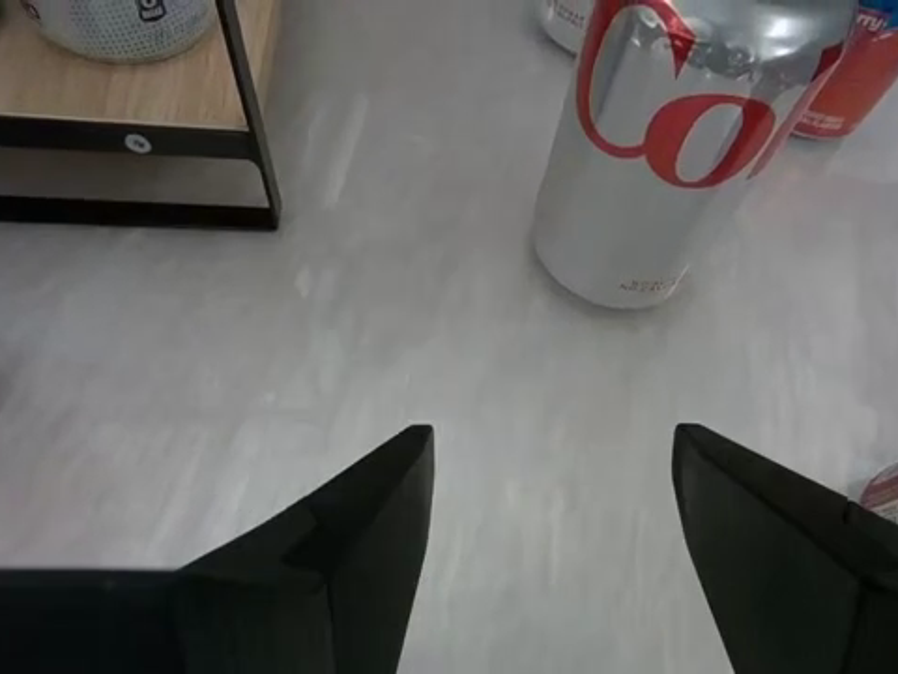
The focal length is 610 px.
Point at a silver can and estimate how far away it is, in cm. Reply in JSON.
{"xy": [702, 72], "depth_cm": 13.8}
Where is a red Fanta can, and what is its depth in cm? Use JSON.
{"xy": [889, 34], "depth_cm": 24.6}
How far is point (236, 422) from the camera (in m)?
0.189
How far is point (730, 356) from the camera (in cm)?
23.0
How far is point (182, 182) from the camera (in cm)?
20.6
